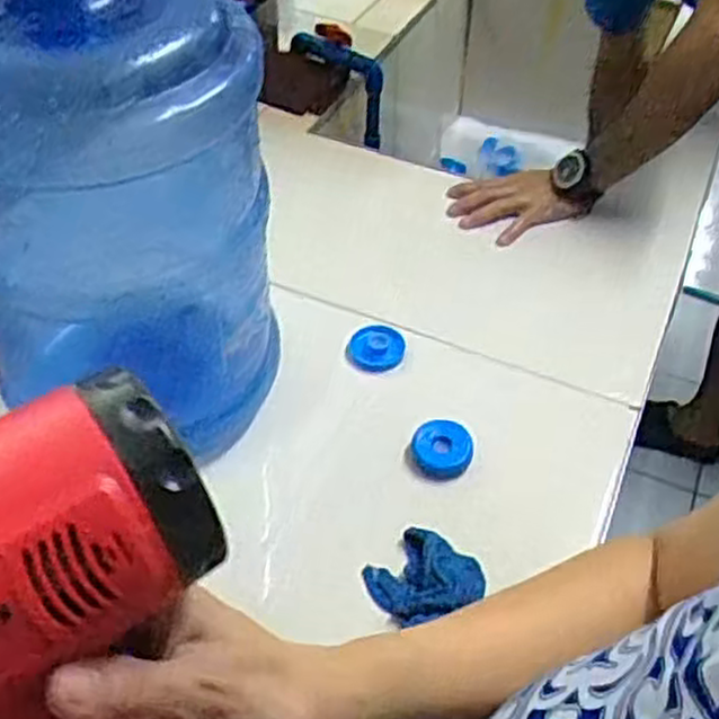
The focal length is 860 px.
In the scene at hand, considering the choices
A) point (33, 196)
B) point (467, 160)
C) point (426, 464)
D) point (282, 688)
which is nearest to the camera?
point (282, 688)

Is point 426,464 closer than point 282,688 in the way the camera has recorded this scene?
No

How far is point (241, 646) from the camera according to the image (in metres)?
0.288

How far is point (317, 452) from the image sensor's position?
3.060 feet

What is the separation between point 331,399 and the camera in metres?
0.918

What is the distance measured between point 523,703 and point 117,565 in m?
0.164

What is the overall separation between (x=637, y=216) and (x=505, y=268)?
0.188 meters

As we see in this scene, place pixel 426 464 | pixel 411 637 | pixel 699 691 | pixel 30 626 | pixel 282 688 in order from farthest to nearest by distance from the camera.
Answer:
pixel 426 464
pixel 411 637
pixel 282 688
pixel 699 691
pixel 30 626

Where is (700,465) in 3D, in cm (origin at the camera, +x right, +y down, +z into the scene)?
(77.6, 24.2, 195.4)

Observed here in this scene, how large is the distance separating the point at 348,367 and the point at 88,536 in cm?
69.2

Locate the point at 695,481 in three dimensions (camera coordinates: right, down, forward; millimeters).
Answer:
(762, 277, 1944)

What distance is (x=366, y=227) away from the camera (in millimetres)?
1196

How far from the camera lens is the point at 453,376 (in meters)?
0.928

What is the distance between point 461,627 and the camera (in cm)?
36.3

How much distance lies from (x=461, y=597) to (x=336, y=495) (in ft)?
0.966

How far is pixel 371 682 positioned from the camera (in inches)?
12.55

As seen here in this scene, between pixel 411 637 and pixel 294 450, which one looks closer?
pixel 411 637

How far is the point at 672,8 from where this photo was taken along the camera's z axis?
1.437 meters

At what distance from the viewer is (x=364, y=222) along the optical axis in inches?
47.17

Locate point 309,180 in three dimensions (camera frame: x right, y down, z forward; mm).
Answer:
(-69, -246, 1189)

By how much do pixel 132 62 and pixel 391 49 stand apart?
1118mm

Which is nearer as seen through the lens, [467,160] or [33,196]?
[33,196]

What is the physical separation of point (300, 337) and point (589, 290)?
1.465 feet
